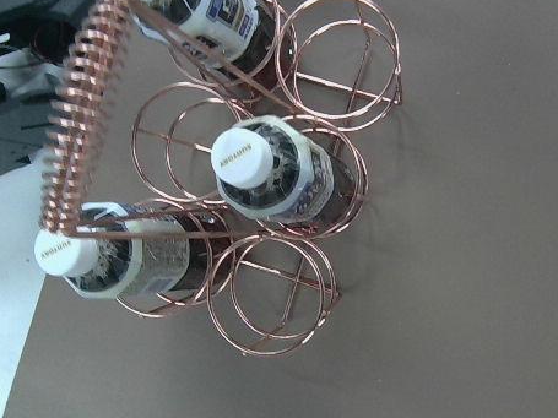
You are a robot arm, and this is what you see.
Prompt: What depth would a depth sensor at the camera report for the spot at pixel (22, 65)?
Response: Close to 0.642 metres.

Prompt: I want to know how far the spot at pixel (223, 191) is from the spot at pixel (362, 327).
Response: Around 0.228 metres, point to point.

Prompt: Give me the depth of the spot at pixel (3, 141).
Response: 0.580 metres from the camera.

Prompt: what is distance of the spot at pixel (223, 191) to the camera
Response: I'd estimate 0.341 metres.

